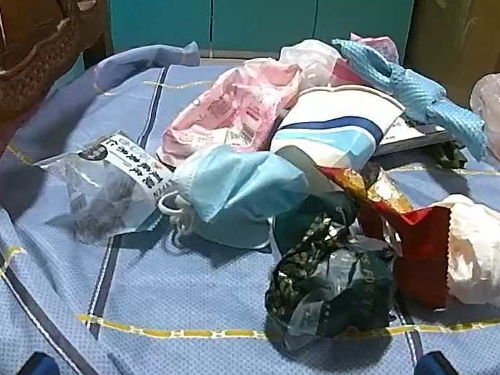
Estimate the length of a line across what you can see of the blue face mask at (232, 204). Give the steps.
Actual span ≈ 5.3 cm
Opposite edges: (224, 244), (244, 152)
Span in the image = √((244 − 224)² + (244 − 152)²) = 94 px
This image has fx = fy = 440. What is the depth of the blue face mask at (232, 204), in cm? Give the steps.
Distance from the camera = focal length × actual span ÷ span in the image = 440 × 5.3 ÷ 94 = 24.8 cm
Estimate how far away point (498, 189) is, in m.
0.31
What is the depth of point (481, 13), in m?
1.06
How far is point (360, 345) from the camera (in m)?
0.21
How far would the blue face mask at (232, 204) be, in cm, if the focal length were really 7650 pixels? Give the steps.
Distance from the camera = focal length × actual span ÷ span in the image = 7650 × 5.3 ÷ 94 = 431.3 cm
